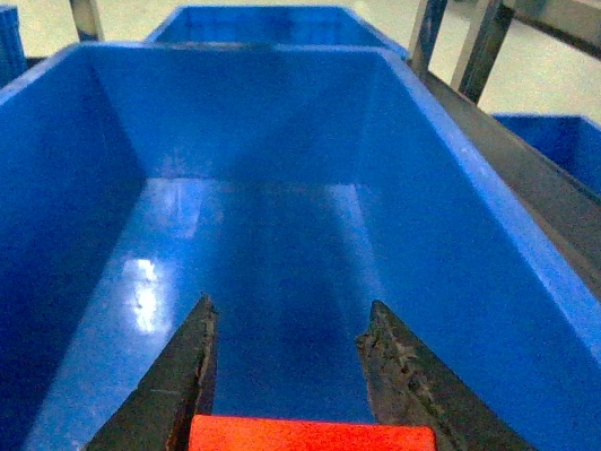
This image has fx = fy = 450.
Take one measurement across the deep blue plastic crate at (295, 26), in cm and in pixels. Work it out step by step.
Actual size ~ 34.7 cm
Edge pixels: (166, 19), (379, 32)
Size in pixels = sqrt((379 - 166)**2 + (32 - 19)**2) = 213 px
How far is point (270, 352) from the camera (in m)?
0.37
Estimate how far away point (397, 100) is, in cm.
41.2
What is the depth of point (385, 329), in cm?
8.6
